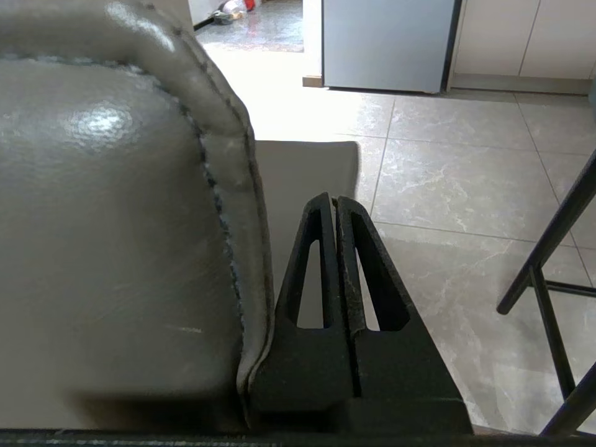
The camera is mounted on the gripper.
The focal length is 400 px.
d(the surface at column 368, row 113, the surface at column 534, row 192): 83 cm
front-most of the surface at column 368, row 113, the surface at column 534, row 192: the surface at column 534, row 192
distance from camera to the surface at column 441, row 93: 207 cm
front-most of the surface at column 399, row 84, the surface at column 544, row 283: the surface at column 544, row 283
